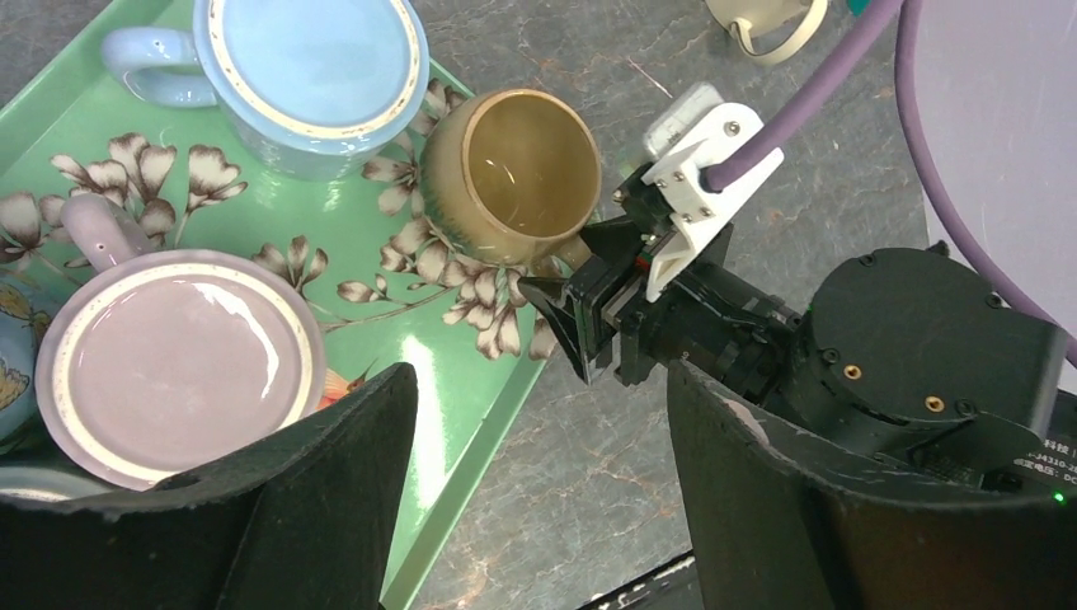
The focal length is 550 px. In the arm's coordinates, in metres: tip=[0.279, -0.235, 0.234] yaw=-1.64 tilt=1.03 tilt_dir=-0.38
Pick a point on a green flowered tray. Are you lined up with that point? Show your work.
Green flowered tray: at (413, 305)
Going straight down, the gripper lands at: (384, 360)
Error right in the image ≈ 0.018 m
Error up in the image ≈ 0.035 m
Image right, in the arm's axes = (cos(yaw), sin(yaw)) = (cos(-1.64), sin(-1.64)) = (-0.069, -0.998)
Image up, in the arm's axes = (-sin(yaw), cos(yaw)) = (0.998, -0.069)
Move = error right · image right + error up · image up = 0.018 · (-0.069, -0.998) + 0.035 · (0.998, -0.069) = (0.034, -0.020) m
Goal = tip + move = (0.279, -0.235) + (0.034, -0.020) = (0.313, -0.255) m
Length of the move = √(0.034² + (-0.020)²) = 0.039 m
Lined up (within 0.02 m)? 0.039 ≥ 0.02, so no
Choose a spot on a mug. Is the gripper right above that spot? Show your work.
Mug: at (315, 64)
Going straight down, the gripper lands at: (384, 360)
Error right in the image ≈ -0.051 m
Error up in the image ≈ 0.137 m
Image right, in the arm's axes = (cos(yaw), sin(yaw)) = (cos(-1.64), sin(-1.64)) = (-0.069, -0.998)
Image up, in the arm's axes = (-sin(yaw), cos(yaw)) = (0.998, -0.069)
Move = error right · image right + error up · image up = -0.051 · (-0.069, -0.998) + 0.137 · (0.998, -0.069) = (0.140, 0.041) m
Goal = tip + move = (0.279, -0.235) + (0.140, 0.041) = (0.419, -0.194) m
Length of the move = √(0.140² + 0.041²) = 0.146 m
Lined up (within 0.02 m)? 0.146 ≥ 0.02, so no
